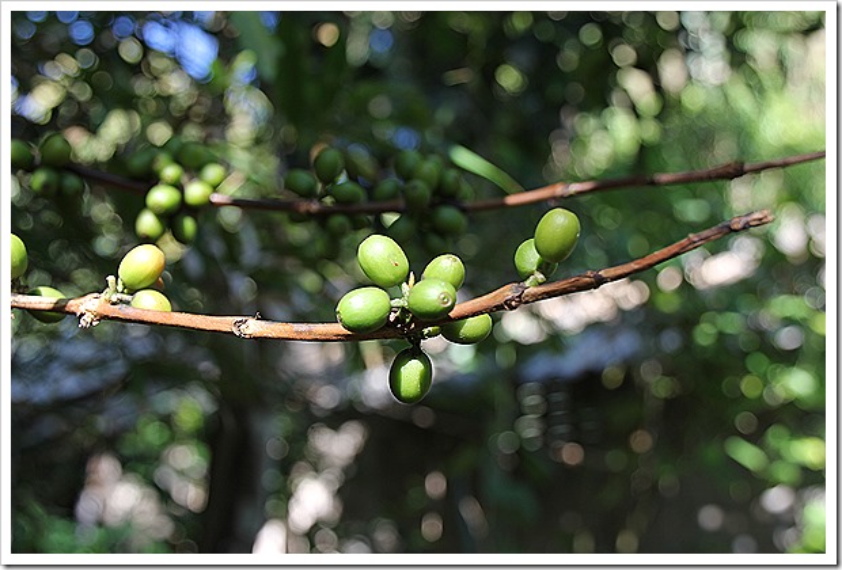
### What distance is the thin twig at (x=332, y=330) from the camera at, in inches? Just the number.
12.4

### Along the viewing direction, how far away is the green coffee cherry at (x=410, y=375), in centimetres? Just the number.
33.7

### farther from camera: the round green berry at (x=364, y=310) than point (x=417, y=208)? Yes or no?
No.

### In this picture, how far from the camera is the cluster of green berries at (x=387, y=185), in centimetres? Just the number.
47.1

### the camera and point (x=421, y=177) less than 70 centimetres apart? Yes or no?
Yes.

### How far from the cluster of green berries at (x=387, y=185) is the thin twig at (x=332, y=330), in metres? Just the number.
0.163

